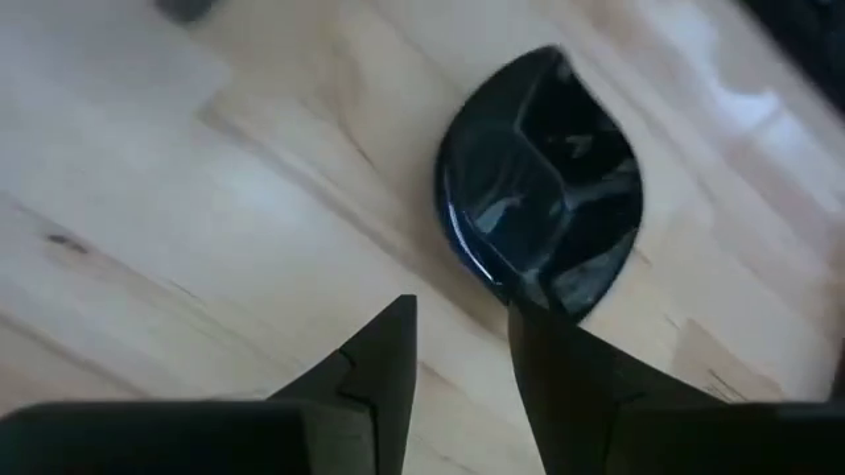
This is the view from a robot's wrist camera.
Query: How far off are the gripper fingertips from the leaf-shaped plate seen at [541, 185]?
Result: About 68 mm
